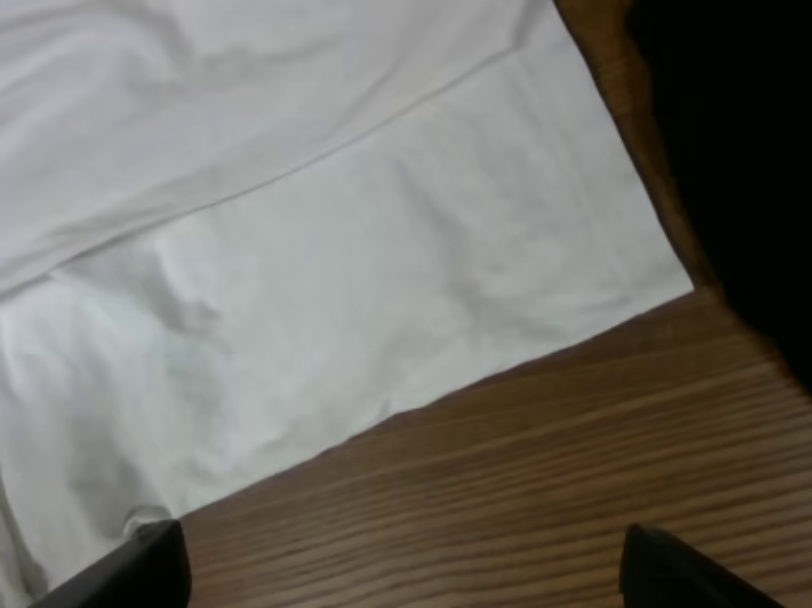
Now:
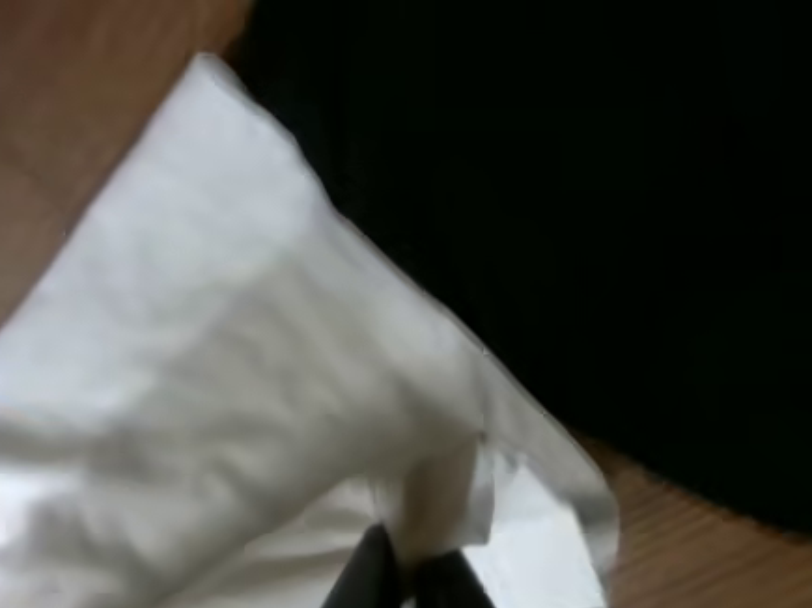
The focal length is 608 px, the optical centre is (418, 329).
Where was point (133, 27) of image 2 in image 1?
out of view
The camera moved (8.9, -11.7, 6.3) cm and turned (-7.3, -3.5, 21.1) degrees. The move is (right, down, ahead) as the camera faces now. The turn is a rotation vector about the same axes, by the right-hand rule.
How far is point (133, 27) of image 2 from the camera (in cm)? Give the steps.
In image 1: out of view, so can't triangulate
Estimated depth ~ 16.6 cm
